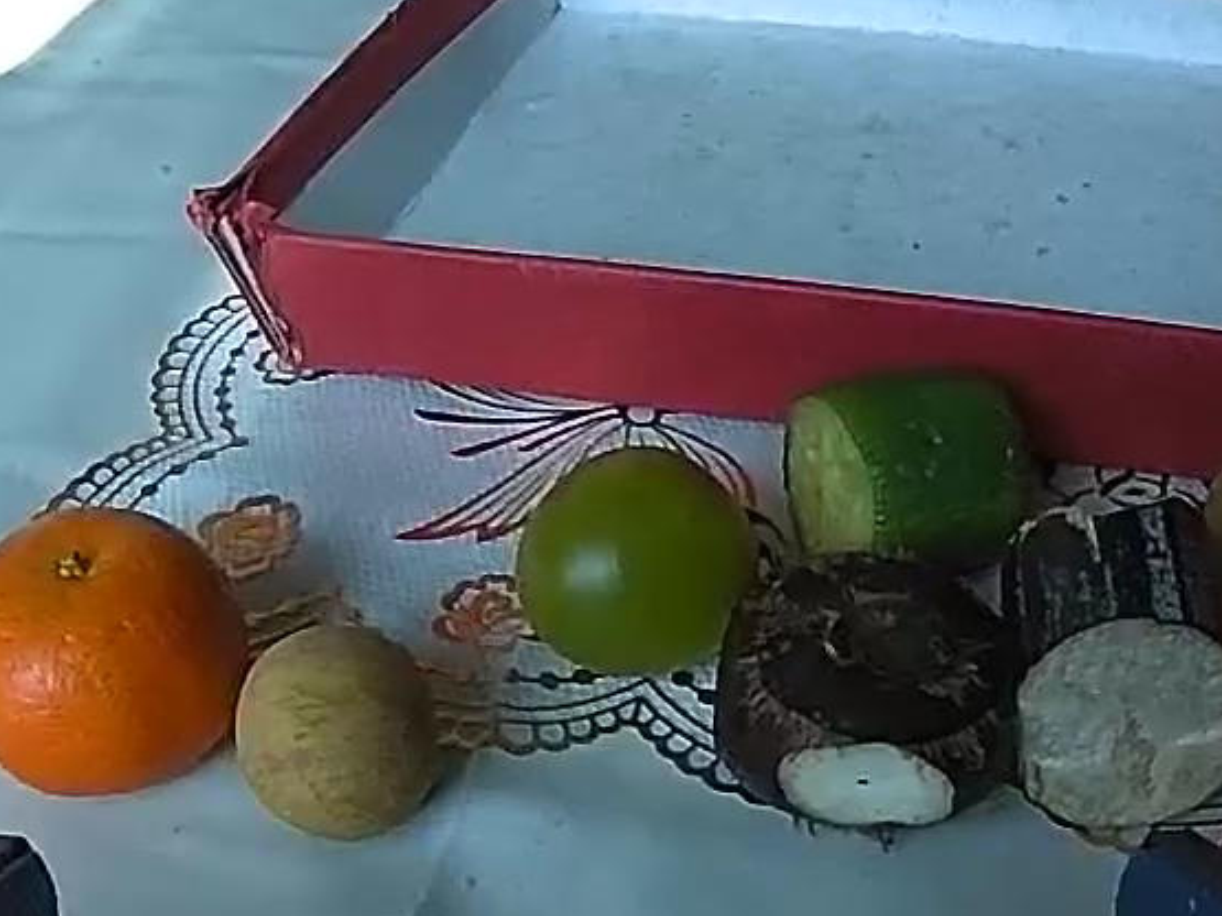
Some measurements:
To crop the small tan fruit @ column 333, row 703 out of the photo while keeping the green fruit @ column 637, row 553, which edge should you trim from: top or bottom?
bottom

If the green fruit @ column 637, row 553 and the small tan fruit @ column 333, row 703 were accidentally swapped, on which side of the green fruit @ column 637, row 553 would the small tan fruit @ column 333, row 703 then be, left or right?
right

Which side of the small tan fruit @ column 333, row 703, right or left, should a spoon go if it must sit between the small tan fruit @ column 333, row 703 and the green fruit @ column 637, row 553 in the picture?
right

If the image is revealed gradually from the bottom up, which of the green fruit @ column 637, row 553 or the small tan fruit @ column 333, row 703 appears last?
the green fruit

